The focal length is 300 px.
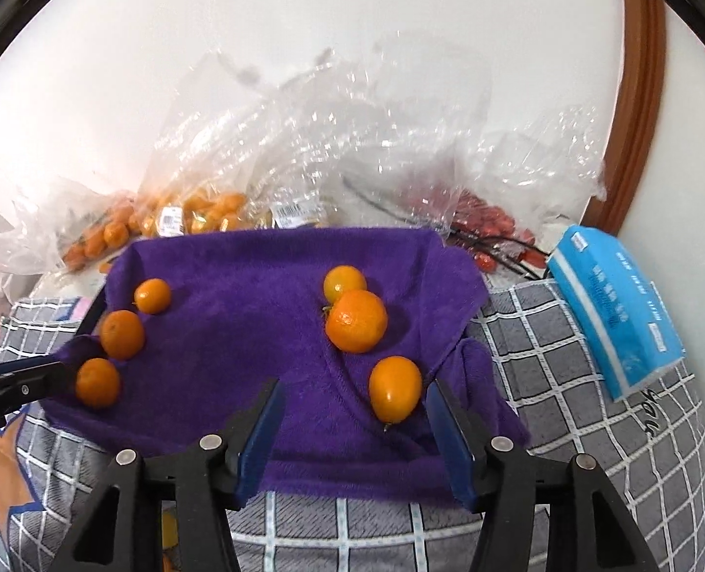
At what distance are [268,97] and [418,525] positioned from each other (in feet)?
1.31

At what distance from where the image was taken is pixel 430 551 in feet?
0.36

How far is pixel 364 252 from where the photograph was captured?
26.6 cm

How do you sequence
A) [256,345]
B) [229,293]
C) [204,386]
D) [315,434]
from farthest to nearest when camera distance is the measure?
[229,293] > [256,345] > [204,386] > [315,434]

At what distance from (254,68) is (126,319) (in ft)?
1.04

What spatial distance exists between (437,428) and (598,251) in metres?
0.23

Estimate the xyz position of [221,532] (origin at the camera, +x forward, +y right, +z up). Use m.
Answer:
(0.041, -0.027, -0.049)

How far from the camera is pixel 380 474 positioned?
123 mm

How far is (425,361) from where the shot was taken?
0.20 m

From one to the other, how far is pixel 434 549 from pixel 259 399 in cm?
12.9

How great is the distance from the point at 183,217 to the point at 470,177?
0.34 m

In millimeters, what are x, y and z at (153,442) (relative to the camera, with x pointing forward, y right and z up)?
(127, -114, -86)

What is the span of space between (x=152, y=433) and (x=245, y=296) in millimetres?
140

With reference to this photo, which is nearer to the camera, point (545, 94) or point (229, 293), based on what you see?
point (229, 293)

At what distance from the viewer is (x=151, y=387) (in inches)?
7.19

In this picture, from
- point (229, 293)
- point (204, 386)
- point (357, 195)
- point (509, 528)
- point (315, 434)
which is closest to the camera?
point (509, 528)

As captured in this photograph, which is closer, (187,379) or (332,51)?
(187,379)

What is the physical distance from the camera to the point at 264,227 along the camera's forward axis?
0.27 metres

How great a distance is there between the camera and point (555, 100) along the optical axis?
11.63 inches

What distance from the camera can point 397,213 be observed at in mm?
289

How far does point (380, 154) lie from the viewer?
0.24m

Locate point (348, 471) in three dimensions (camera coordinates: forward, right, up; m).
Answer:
(0.125, -0.002, -0.088)
